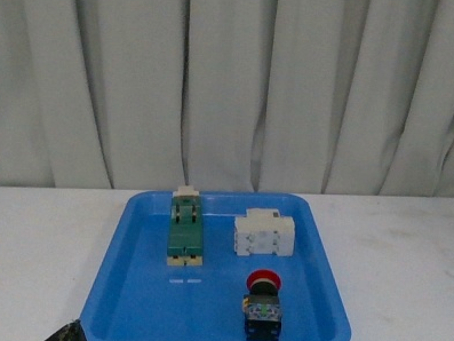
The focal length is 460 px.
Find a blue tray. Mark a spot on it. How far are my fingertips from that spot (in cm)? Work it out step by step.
Where the fingertips would meet: at (261, 328), depth: about 10.2 cm
Blue tray: at (149, 306), depth: about 51.3 cm
Forward = object depth - fingertip depth = 51.3 - 10.2 = 41.1 cm
Right of the fingertips: about -9.0 cm
Down from the fingertips: about 6.2 cm
Total distance = sqrt(forward^2 + right^2 + down^2) = sqrt(41.1^2 + (-9.0)^2 + 6.2^2) = 42.5 cm
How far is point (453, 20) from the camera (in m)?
0.59
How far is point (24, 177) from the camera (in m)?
0.74
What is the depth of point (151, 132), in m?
0.69
